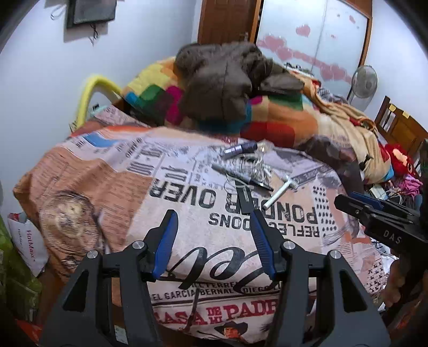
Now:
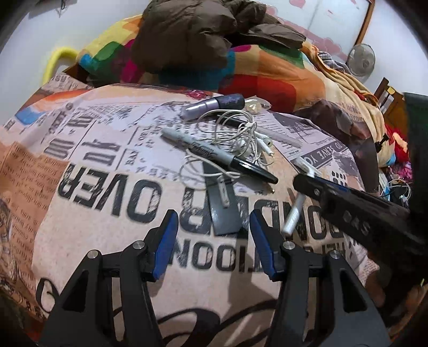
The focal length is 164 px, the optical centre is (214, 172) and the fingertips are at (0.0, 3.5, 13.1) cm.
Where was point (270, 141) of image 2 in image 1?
[271, 169]
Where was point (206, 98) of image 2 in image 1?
[234, 143]
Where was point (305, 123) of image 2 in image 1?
[299, 155]
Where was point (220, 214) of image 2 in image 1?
[244, 205]
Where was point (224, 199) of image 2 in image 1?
[246, 198]
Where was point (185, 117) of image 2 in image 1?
[223, 156]
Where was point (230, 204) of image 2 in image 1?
[249, 200]
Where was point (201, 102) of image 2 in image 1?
[232, 147]
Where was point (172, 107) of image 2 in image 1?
[214, 149]
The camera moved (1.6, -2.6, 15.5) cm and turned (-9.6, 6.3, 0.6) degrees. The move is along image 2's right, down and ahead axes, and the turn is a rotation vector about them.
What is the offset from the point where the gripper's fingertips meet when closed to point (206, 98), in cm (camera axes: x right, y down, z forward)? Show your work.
In image 1: (234, 143)
Lens distortion: too large to triangulate
Depth by eye ≈ 23.4 cm
Right of the camera ≈ -1.2 cm
Down from the camera ≈ -11.4 cm
From the fingertips = (right, down, depth) − fingertips = (-1.2, -11.4, 23.4) − (0.0, 3.5, 13.1) = (-1.2, -14.9, 10.3) cm
Between the fingers? no
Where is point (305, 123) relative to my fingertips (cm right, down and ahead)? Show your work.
In image 1: (299, 155)
Lens distortion: too large to triangulate
Depth by eye ≈ 28.0 cm
Right of the camera ≈ 18.0 cm
Down from the camera ≈ -9.7 cm
From the fingertips = (right, down, depth) − fingertips = (18.0, -9.7, 28.0) − (0.0, 3.5, 13.1) = (18.0, -13.2, 14.9) cm
Between the fingers? no
